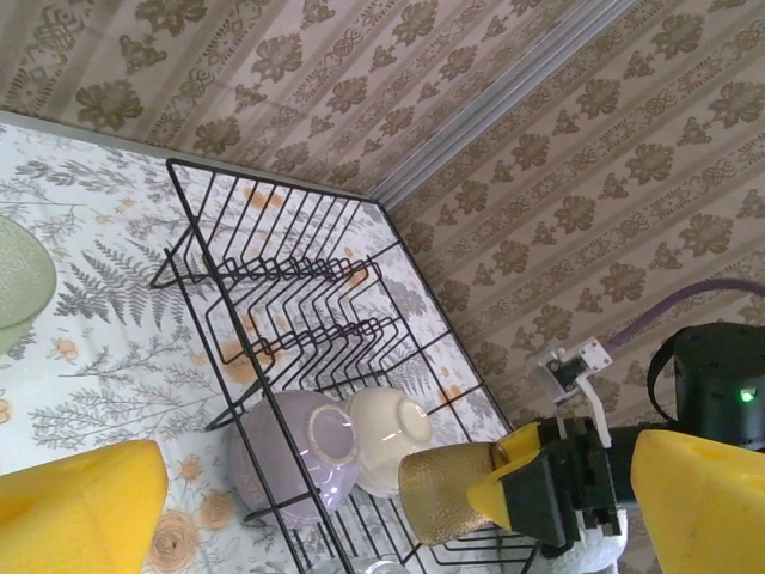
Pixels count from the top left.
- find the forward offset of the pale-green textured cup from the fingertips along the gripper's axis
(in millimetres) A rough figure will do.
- About 155 millimeters
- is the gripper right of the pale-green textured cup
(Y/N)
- Y
